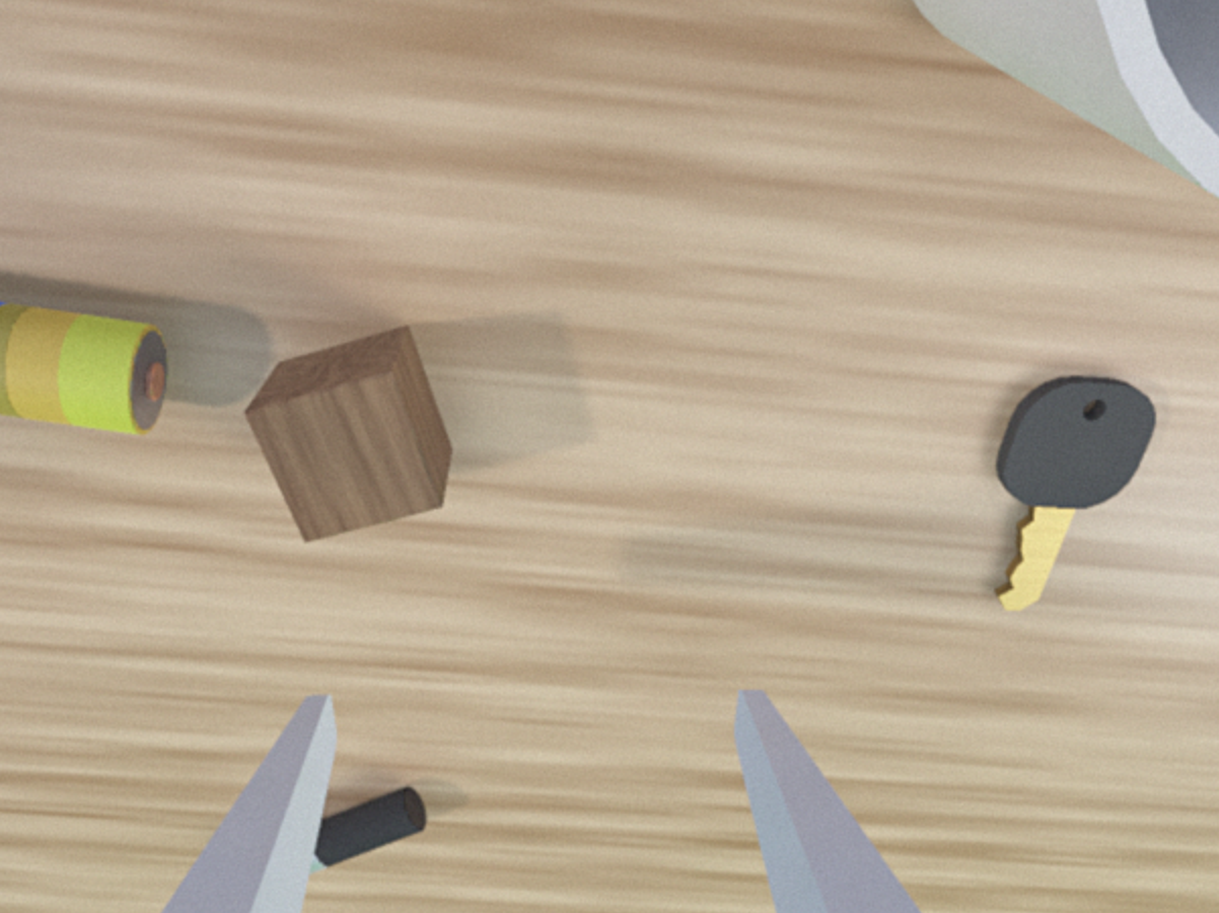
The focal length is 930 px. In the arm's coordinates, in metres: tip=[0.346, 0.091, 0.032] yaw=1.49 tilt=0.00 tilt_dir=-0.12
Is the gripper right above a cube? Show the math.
Cube: at (353, 435)
Going straight down, the gripper lands at: (533, 562)
Error right in the image ≈ -0.027 m
Error up in the image ≈ 0.038 m
Image right, in the arm's axes = (cos(yaw), sin(yaw)) = (cos(1.49), sin(1.49)) = (0.081, 0.997)
Image up, in the arm's axes = (-sin(yaw), cos(yaw)) = (-0.997, 0.081)
Move = error right × image right + error up × image up = -0.027 × (0.081, 0.997) + 0.038 × (-0.997, 0.081) = (-0.040, -0.024) m
Target = tip + move = (0.346, 0.091) + (-0.040, -0.024) = (0.306, 0.067) m
Length of the move = √((-0.040)² + (-0.024)²) = 0.047 m
Lined up (within 0.02 m)? 0.047 ≥ 0.02, so no
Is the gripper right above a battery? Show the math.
Battery: at (368, 826)
Going straight down, the gripper lands at: (533, 562)
Error right in the image ≈ -0.037 m
Error up in the image ≈ -0.062 m
Image right, in the arm's axes = (cos(yaw), sin(yaw)) = (cos(1.49), sin(1.49)) = (0.081, 0.997)
Image up, in the arm's axes = (-sin(yaw), cos(yaw)) = (-0.997, 0.081)
Move = error right × image right + error up × image up = -0.037 × (0.081, 0.997) + (-0.062) × (-0.997, 0.081) = (0.059, -0.042) m
Target = tip + move = (0.346, 0.091) + (0.059, -0.042) = (0.405, 0.049) m
Length of the move = √(0.059² + (-0.042)²) = 0.072 m
Lined up (within 0.02 m)? 0.072 ≥ 0.02, so no
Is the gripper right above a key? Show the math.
Key: at (1065, 465)
Going straight down, the gripper lands at: (533, 562)
Error right in the image ≈ 0.098 m
Error up in the image ≈ 0.022 m
Image right, in the arm's axes = (cos(yaw), sin(yaw)) = (cos(1.49), sin(1.49)) = (0.081, 0.997)
Image up, in the arm's axes = (-sin(yaw), cos(yaw)) = (-0.997, 0.081)
Move = error right × image right + error up × image up = 0.098 × (0.081, 0.997) + 0.022 × (-0.997, 0.081) = (-0.014, 0.099) m
Target = tip + move = (0.346, 0.091) + (-0.014, 0.099) = (0.332, 0.190) m
Length of the move = √((-0.014)² + 0.099²) = 0.100 m
Lined up (within 0.02 m)? 0.100 ≥ 0.02, so no
